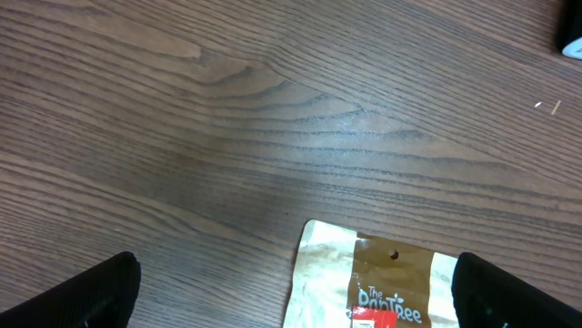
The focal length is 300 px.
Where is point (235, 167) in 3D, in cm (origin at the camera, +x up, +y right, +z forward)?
(-0.2, -4.5, 23.3)

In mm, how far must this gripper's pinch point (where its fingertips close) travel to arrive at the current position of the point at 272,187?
143

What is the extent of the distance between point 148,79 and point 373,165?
187mm

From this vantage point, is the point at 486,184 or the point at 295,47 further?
the point at 486,184

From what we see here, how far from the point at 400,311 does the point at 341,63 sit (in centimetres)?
21.2

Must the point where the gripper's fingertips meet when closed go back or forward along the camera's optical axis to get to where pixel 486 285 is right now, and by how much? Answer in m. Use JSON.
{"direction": "back", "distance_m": 0.021}

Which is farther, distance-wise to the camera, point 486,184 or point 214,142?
point 486,184

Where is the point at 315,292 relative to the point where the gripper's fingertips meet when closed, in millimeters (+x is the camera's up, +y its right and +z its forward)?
(-71, 20, 147)

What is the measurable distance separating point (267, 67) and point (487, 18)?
0.18 meters

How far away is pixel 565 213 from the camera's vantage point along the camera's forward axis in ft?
0.84

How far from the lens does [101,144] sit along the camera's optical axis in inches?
8.80

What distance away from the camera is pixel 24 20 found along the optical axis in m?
0.21

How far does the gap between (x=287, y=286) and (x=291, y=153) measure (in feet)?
0.36

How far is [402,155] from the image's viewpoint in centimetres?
24.2

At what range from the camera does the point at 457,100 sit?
24.2 centimetres

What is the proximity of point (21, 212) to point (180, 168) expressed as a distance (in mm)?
125

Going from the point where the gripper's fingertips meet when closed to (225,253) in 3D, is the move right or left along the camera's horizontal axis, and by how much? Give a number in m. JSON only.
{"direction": "left", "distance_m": 0.052}

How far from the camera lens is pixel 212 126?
0.751 feet

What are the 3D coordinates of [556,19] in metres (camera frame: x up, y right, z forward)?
(0.120, 0.219, 0.243)

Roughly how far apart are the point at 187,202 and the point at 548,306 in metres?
0.22

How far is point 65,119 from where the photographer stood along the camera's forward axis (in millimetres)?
220

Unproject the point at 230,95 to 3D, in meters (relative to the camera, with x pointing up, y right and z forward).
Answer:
(0.054, -0.048, 0.228)

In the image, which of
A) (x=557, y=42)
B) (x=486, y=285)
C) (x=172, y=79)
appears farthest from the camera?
(x=557, y=42)

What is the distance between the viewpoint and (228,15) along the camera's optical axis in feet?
0.73

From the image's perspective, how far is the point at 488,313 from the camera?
0.07m

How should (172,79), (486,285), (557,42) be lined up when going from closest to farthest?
(486,285), (172,79), (557,42)
